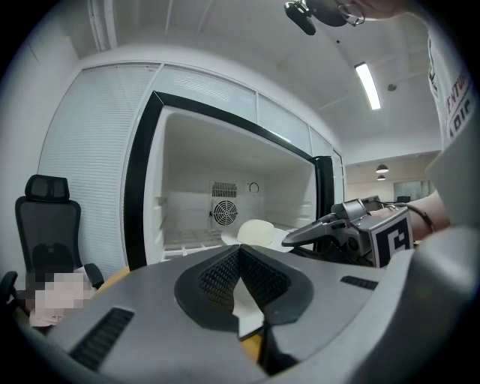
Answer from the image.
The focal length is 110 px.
Query: width of the fan grille @ (226, 212)? No need to be exact.
Result: 0.08 meters
Query: Let me know the depth of the fan grille @ (226, 212). No need to be exact.
Result: 0.35 meters
